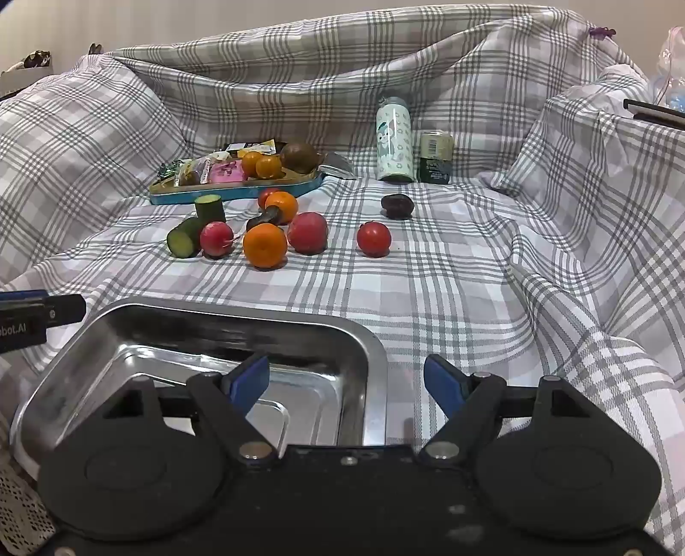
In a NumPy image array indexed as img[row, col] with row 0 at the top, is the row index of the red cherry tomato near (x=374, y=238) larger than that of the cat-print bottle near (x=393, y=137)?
yes

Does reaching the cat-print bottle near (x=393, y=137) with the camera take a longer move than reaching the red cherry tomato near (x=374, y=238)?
yes

